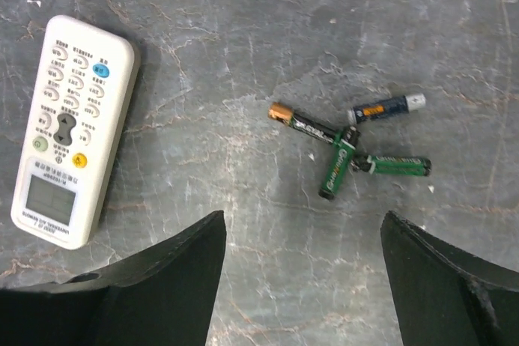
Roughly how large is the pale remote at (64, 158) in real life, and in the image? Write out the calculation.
True span ≈ 13.0 cm
Endpoints: (44, 239), (97, 27)
Span in pixels = √((97 − 44)² + (239 − 27)²) = 219 px
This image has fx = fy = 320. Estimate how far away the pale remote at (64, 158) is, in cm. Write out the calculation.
Depth = focal length × true span / span in pixels = 320 × 13.0 / 219 = 19.0 cm
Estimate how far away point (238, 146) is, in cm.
19.6
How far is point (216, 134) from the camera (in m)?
0.20
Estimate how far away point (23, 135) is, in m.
0.21
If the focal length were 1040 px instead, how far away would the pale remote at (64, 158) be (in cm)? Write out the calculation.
Depth = focal length × true span / span in pixels = 1040 × 13.0 / 219 = 61.7 cm
